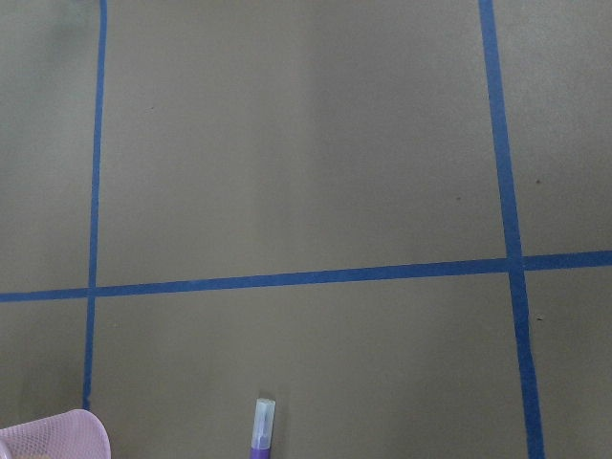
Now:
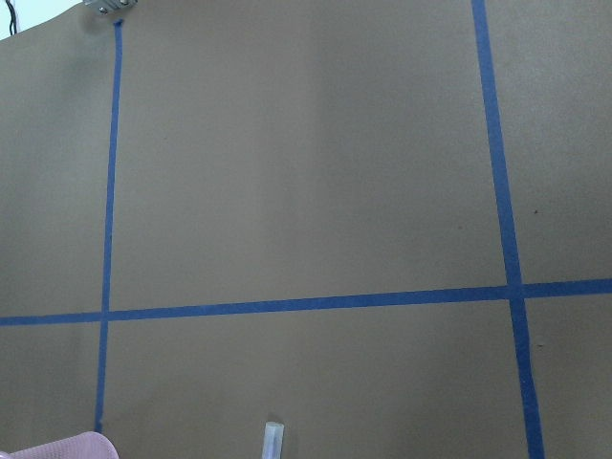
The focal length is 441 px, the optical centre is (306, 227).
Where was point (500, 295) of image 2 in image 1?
[499, 267]
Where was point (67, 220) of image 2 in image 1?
[52, 194]
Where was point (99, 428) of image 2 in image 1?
[87, 406]
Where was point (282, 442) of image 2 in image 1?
[273, 419]
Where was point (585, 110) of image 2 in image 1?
[592, 74]
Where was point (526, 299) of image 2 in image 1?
[526, 272]
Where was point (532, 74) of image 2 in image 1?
[536, 36]
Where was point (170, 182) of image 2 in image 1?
[158, 153]
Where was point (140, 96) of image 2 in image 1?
[126, 63]
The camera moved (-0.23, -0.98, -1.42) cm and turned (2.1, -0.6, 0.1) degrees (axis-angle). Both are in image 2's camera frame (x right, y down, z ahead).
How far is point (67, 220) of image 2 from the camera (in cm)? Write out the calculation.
Match in image 1: (52, 194)
Lens distortion: small
Corrected for the turn = (52, 194) rotated by (-2.1, 0.6, -0.1) degrees = (59, 211)
Disparity in y = 211 - 220 = -9 px, too small to triangulate
Depth by eye: about 51.4 cm
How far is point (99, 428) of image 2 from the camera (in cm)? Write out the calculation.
Match in image 1: (87, 406)
Lens distortion: small
Corrected for the turn = (87, 406) rotated by (-2.1, 0.6, -0.1) degrees = (90, 425)
Disparity in x = 90 - 99 = -9 px, too small to triangulate
Depth by eye: about 44.1 cm
